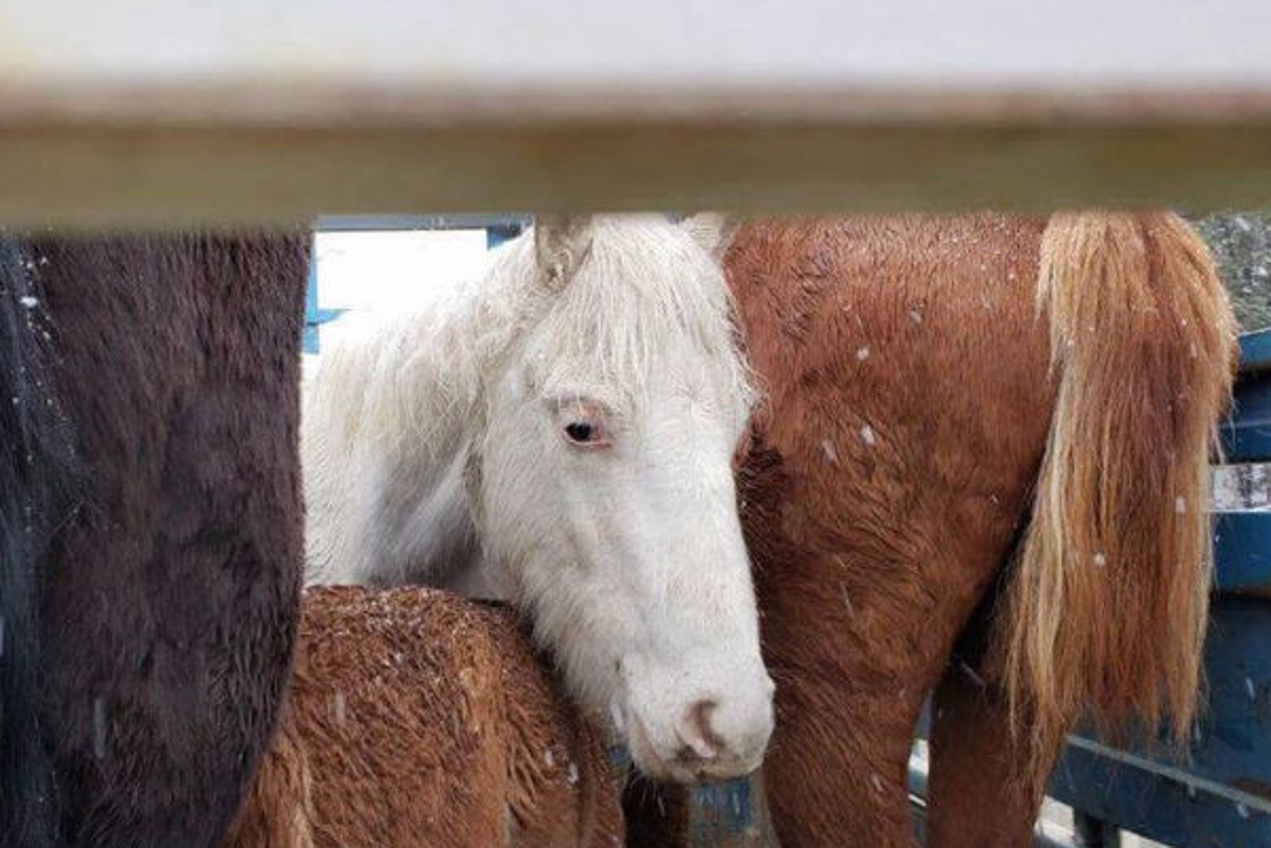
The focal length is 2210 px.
Please report the distance between the lens and pixel (1064, 508). 7.3 feet.
please estimate depth for the brown horse at (956, 569) 7.5 feet.
How far away from the viewer does pixel (345, 813) sit? 6.2 feet.
distance from camera to the white horse at (565, 476)? 7.0 feet.
Identify whichever of pixel (1126, 686) and pixel (817, 22) lies farther from the camera. Pixel (1126, 686).
Using depth, how far is pixel (817, 22) from the white horse at (565, 476)? 3.9 feet.
